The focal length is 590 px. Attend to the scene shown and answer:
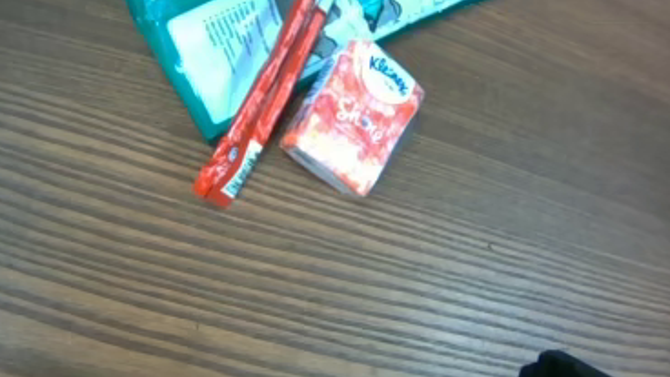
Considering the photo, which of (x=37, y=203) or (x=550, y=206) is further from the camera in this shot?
(x=550, y=206)

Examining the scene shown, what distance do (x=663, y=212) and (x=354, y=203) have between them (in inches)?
9.44

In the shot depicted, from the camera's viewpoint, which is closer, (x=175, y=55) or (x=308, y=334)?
(x=175, y=55)

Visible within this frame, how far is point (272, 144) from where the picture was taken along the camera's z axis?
1.098 feet

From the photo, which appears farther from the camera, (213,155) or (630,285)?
(630,285)

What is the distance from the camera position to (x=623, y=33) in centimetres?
44.4

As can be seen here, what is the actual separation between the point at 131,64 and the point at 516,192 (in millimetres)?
254

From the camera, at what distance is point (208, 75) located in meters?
0.307

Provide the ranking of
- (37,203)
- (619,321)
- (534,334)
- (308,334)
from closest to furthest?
(37,203), (308,334), (534,334), (619,321)

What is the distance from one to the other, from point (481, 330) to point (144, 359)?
0.208m

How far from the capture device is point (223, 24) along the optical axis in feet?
1.013

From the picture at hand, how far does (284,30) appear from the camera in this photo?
31.2cm

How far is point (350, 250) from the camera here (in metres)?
0.353

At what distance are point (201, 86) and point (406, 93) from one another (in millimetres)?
114

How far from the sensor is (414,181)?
0.372 metres

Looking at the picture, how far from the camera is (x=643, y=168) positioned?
0.447 metres

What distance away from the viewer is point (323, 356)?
0.344 meters

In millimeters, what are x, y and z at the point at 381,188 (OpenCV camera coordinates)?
(26, 0, 362)

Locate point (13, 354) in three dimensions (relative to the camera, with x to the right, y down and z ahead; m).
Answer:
(-0.160, 0.083, 0.276)

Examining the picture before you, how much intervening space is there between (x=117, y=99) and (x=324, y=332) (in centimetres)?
17.5

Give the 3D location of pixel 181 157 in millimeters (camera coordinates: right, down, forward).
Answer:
(-84, -17, 313)

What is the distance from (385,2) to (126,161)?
0.175 m

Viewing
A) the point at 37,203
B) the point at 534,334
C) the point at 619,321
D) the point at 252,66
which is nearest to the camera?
the point at 37,203
